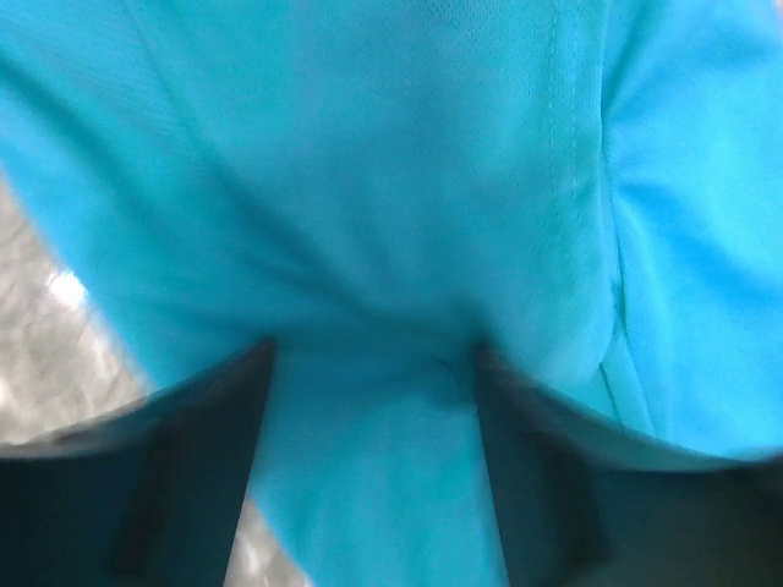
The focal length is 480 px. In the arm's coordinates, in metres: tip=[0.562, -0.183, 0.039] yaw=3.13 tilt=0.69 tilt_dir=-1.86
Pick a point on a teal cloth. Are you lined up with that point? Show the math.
Teal cloth: at (367, 159)
Spot straight below the gripper: (369, 350)
Gap right in the image ≈ -0.002 m
Gap up in the image ≈ 0.058 m
Image right, in the arm's axes = (cos(yaw), sin(yaw)) = (cos(3.13), sin(3.13)) = (-1.000, 0.012)
Image up, in the arm's axes = (-sin(yaw), cos(yaw)) = (-0.012, -1.000)
Move = gap right · image right + gap up · image up = -0.002 · (-1.000, 0.012) + 0.058 · (-0.012, -1.000) = (0.001, -0.058) m
Goal = tip + move = (0.562, -0.183) + (0.001, -0.058) = (0.563, -0.241) m
Length of the move = √(0.001² + (-0.058)²) = 0.058 m
Lined up (within 0.02 m)? 0.058 ≥ 0.02, so no
